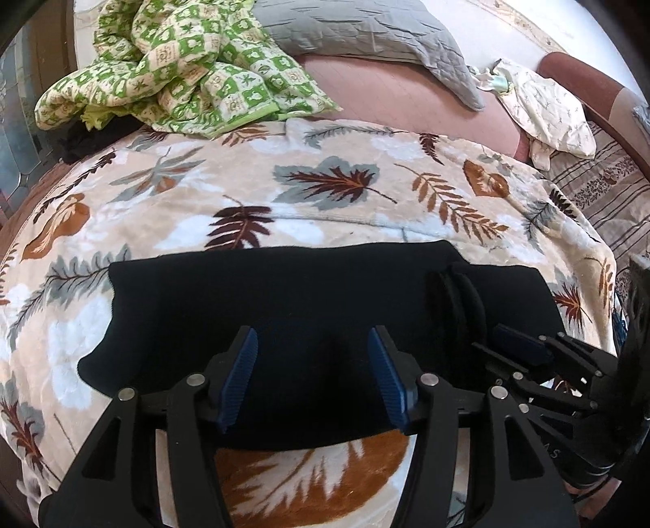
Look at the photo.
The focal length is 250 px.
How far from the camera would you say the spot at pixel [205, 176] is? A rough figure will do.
About 0.28 m.

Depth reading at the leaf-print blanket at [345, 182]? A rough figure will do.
About 0.31 m.

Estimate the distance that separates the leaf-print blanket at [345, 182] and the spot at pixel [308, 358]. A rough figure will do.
About 0.24 m.

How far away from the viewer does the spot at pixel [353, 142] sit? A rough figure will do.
About 0.38 m.

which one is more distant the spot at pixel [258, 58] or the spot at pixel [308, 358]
The spot at pixel [258, 58].

